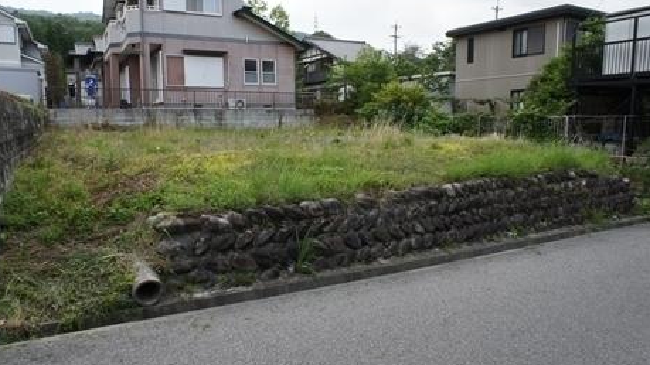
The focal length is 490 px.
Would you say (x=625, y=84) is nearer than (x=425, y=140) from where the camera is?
No

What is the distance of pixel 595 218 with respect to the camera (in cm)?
772

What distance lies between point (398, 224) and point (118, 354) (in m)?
3.35

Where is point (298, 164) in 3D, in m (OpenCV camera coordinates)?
(-0.36, -0.24, 6.48)

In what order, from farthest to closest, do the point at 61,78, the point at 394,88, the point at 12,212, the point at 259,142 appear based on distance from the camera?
the point at 61,78 → the point at 394,88 → the point at 259,142 → the point at 12,212

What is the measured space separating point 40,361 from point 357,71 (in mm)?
23148

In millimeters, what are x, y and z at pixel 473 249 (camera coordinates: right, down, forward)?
(1787, 811, 5995)

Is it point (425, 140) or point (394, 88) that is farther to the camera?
point (394, 88)

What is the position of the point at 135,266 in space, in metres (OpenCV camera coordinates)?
(-1.54, 0.68, 3.86)

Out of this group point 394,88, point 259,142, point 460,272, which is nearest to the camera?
point 460,272

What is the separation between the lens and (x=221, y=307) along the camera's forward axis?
4.05 m

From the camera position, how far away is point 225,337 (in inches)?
137

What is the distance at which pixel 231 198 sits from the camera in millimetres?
4700

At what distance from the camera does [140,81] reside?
2092 cm

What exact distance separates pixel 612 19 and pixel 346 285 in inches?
599

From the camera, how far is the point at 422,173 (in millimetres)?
6792

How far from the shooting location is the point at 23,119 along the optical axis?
675 centimetres

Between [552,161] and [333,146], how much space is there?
3.60 meters

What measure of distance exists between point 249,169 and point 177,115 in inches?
470

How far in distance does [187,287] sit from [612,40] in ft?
53.9

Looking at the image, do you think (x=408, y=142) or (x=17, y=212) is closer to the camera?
(x=17, y=212)

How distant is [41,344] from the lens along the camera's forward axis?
126 inches

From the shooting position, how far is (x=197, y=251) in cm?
424
